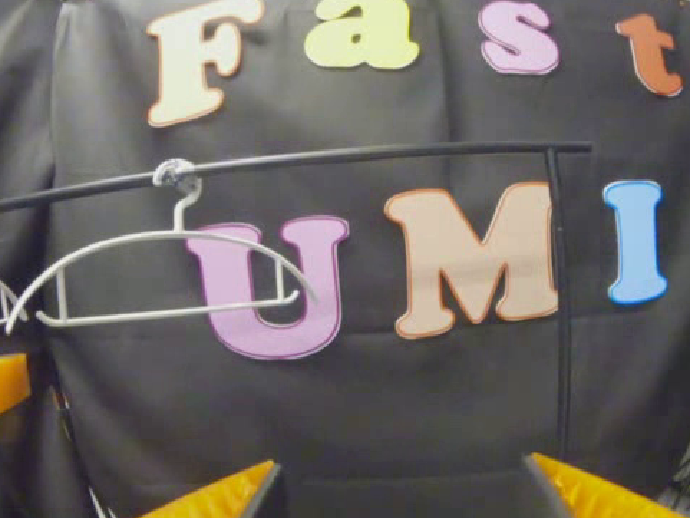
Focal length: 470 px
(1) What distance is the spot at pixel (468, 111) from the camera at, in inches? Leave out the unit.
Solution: 33.5
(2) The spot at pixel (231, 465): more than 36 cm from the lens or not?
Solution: Yes
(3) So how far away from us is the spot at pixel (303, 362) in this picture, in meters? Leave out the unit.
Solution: 0.864
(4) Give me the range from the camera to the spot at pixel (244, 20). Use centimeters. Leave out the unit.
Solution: 87.5
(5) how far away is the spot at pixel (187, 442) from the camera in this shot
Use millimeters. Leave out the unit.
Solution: 830
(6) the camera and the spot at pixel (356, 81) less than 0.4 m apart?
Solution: No
